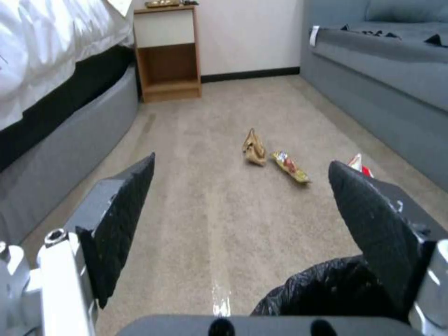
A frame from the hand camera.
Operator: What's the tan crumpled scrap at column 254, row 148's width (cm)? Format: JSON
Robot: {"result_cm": 7.6}
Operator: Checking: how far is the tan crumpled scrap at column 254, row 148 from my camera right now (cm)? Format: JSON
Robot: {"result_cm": 93.7}
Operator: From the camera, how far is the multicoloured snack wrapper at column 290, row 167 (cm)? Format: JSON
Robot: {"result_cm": 86.2}
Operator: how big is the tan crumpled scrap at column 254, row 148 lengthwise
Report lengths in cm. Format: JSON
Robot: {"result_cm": 13.2}
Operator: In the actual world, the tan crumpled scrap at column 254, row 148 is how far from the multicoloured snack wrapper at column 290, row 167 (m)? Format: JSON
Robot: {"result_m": 0.161}
